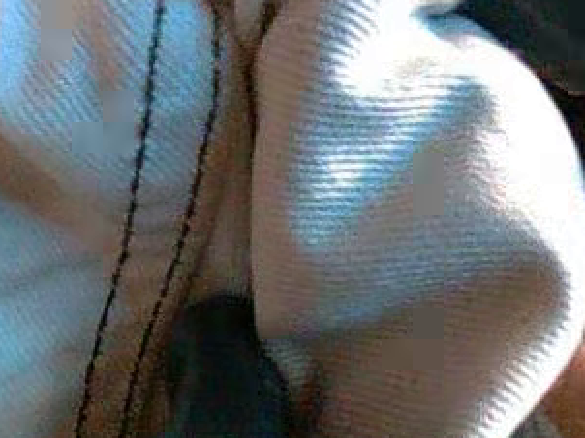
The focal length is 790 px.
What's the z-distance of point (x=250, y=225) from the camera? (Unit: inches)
3.1 in
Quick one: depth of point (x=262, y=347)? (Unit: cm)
7.9 cm
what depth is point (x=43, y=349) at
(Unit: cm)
8.6 cm
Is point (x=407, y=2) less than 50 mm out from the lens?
nope
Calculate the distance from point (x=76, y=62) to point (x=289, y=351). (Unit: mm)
35 mm
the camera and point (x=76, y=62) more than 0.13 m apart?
nope
